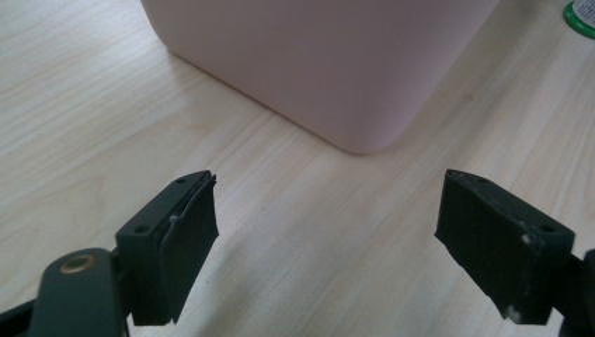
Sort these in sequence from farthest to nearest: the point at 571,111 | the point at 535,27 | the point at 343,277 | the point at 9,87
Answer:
the point at 535,27, the point at 571,111, the point at 9,87, the point at 343,277

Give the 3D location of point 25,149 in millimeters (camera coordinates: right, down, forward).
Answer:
(-126, -9, 140)

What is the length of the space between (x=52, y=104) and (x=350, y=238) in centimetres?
16.0

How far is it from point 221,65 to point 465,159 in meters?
0.132

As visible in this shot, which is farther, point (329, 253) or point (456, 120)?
point (456, 120)

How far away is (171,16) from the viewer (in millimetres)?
129

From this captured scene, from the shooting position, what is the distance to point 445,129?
0.544ft

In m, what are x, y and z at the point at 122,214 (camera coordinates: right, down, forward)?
(-0.076, 0.020, 0.131)

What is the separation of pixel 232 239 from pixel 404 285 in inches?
2.99

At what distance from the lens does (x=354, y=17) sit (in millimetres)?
73

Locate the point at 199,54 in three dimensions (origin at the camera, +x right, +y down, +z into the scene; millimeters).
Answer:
(-47, -56, 147)

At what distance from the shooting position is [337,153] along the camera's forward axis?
0.498 ft

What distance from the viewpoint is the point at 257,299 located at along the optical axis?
0.121 meters

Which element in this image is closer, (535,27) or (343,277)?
(343,277)

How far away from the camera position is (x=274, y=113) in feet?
0.523

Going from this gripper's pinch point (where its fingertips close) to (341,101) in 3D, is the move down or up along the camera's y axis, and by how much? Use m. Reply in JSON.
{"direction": "up", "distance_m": 0.030}

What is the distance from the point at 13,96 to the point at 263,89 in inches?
5.02

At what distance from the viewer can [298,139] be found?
6.05 inches

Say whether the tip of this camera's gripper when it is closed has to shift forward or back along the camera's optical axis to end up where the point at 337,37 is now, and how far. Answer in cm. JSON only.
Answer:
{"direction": "back", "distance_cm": 3.3}

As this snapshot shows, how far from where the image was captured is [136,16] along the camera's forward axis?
18.3 cm

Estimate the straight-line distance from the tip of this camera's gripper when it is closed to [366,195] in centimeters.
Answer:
3.8

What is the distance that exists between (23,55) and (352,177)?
0.614 feet

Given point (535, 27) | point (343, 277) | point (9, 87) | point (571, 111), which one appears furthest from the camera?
point (535, 27)

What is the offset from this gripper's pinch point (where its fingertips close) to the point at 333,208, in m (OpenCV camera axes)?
(0.007, 0.011, 0.026)

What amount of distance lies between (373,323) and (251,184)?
78 mm

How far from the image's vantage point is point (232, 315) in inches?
4.65

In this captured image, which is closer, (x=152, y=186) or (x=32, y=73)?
(x=152, y=186)
